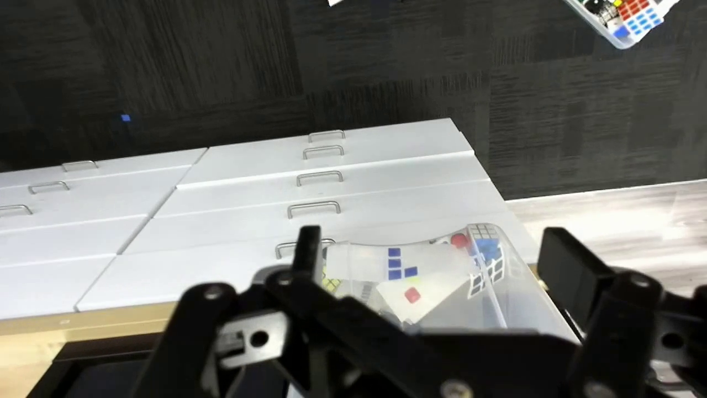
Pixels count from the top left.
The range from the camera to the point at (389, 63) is 131cm.
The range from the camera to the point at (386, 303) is 45cm.
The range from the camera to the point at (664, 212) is 160cm.
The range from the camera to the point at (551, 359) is 9cm.
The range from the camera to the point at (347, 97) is 136cm.
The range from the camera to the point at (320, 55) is 129cm.
